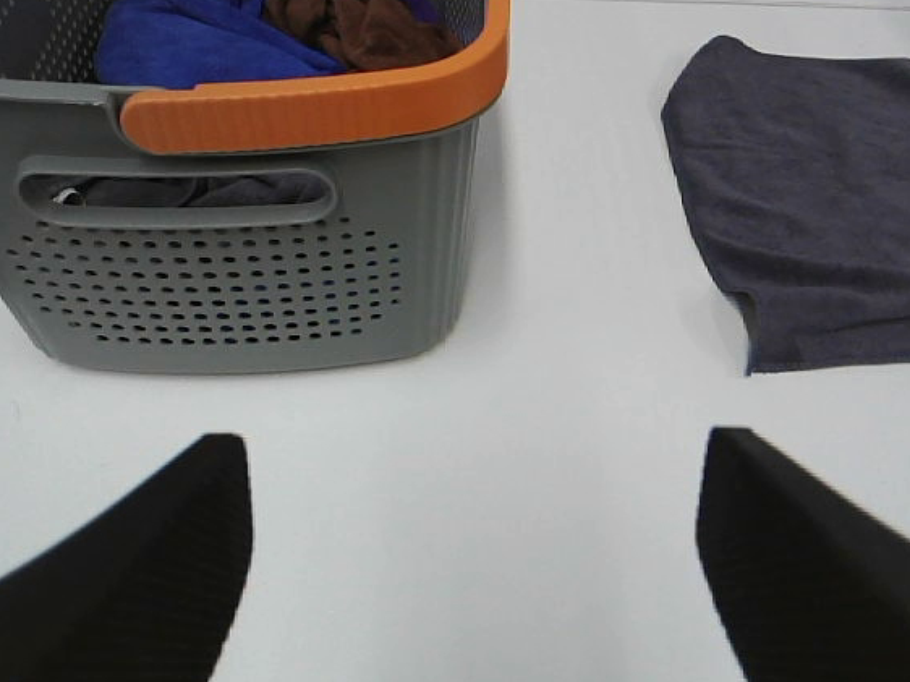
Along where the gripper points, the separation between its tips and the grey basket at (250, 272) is 23.5 cm.
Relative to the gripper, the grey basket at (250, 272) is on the left.
